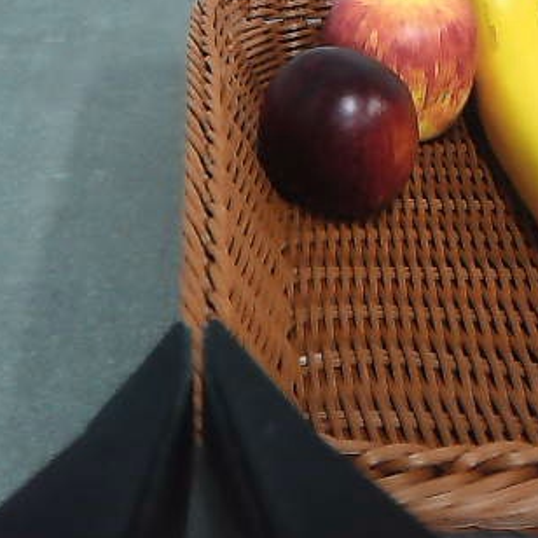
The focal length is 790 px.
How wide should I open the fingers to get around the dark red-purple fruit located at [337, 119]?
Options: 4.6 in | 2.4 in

2.4 in

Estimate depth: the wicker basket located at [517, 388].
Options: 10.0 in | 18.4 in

10.0 in

